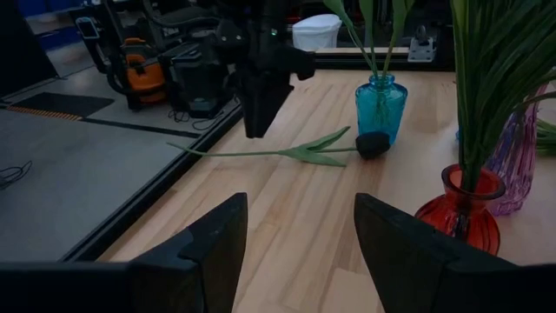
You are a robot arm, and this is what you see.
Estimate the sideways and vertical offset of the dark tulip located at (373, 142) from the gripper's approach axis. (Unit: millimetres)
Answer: right by 118 millimetres, then down by 55 millimetres
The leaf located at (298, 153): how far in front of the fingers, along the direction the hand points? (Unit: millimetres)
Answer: 302 millimetres
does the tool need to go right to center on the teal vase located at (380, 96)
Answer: yes
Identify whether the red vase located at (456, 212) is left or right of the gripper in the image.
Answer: right
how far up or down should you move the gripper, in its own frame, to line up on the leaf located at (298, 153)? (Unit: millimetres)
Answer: down by 80 millimetres
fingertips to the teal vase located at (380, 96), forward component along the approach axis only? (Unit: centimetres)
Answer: 29.2 centimetres
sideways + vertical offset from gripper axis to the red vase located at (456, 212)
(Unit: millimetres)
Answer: right by 115 millimetres, then down by 48 millimetres
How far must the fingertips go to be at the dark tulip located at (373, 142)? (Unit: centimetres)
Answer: 30.5 centimetres
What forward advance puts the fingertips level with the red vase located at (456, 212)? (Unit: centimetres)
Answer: 7.7 centimetres
